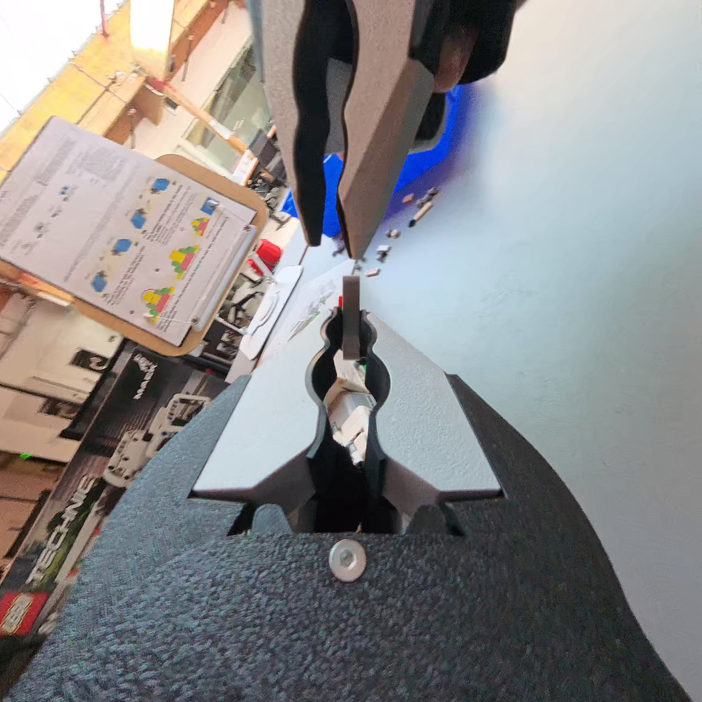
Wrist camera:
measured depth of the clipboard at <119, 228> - 55 cm.
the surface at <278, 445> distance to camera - 7 cm.
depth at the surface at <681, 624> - 11 cm.
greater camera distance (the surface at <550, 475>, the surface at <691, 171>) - The surface at <691, 171>.
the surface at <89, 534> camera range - 40 cm.
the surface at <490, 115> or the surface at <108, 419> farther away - The surface at <108, 419>.
